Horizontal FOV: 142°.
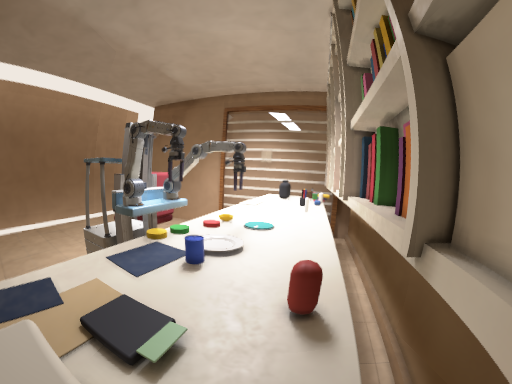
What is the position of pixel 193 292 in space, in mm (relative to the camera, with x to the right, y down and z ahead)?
(-160, 258, 471)

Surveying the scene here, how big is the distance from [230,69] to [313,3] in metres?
1.79

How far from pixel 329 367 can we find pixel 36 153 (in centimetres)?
503.6

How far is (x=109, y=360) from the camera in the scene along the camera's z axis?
19.6 centimetres

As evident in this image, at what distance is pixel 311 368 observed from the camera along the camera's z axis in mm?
244

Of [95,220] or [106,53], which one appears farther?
[95,220]

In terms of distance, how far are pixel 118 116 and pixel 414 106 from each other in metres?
5.99

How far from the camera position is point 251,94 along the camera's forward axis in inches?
149.00

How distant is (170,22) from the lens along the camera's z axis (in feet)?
5.12

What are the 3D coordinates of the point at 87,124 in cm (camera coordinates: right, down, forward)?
(-392.9, -157.4, 351.6)

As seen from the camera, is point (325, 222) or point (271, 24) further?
point (271, 24)

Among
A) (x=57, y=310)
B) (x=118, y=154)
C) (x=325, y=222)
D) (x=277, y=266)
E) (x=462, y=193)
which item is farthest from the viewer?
(x=118, y=154)

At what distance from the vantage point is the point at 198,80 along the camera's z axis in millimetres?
3188

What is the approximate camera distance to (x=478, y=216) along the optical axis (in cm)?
16.3

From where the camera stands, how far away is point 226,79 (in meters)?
3.18

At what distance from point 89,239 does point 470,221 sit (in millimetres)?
1849

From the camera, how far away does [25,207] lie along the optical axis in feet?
7.15

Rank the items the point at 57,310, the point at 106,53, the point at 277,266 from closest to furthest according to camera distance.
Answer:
the point at 57,310 → the point at 277,266 → the point at 106,53

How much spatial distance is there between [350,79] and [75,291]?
1536mm

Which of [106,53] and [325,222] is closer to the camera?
[325,222]

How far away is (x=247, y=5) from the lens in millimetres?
1395

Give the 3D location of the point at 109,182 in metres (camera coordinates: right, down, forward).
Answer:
(-3.775, -0.245, 4.403)

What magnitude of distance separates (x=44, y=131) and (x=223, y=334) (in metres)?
4.94
